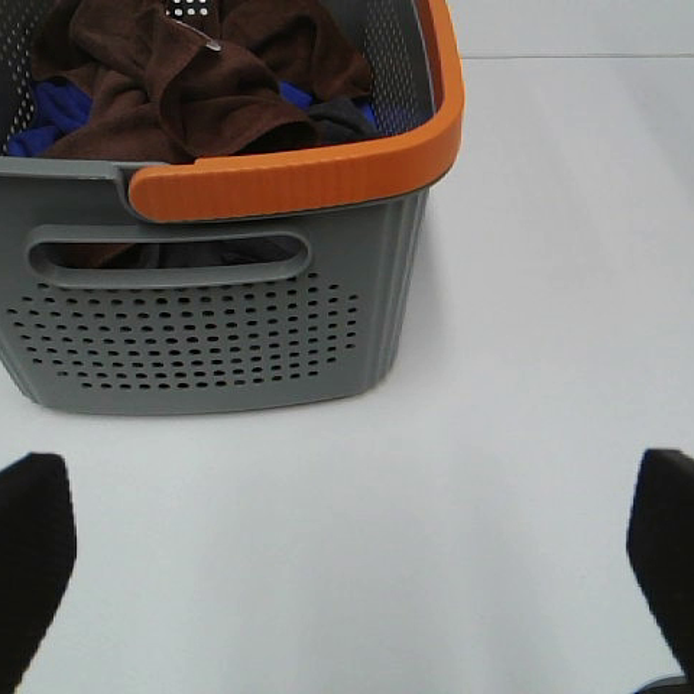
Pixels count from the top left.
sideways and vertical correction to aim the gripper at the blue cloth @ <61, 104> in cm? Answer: 18.2 cm to the left; 3.5 cm up
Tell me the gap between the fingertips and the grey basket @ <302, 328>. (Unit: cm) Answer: 24.8 cm
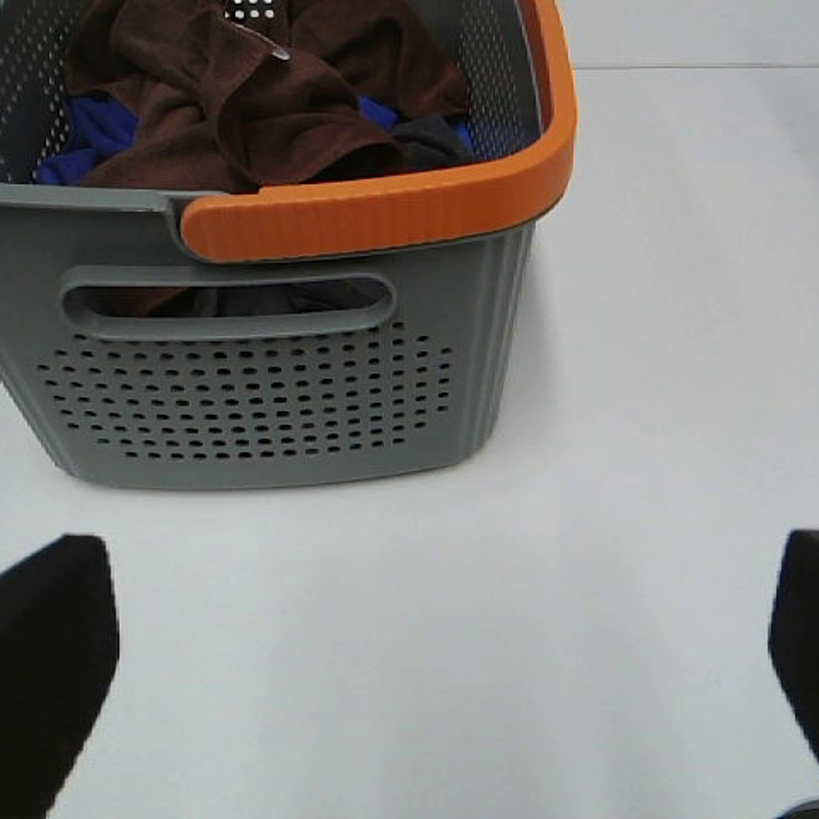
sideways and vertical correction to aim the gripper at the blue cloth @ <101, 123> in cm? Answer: 18.2 cm to the left; 3.5 cm up
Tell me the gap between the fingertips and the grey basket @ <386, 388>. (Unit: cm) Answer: 24.8 cm
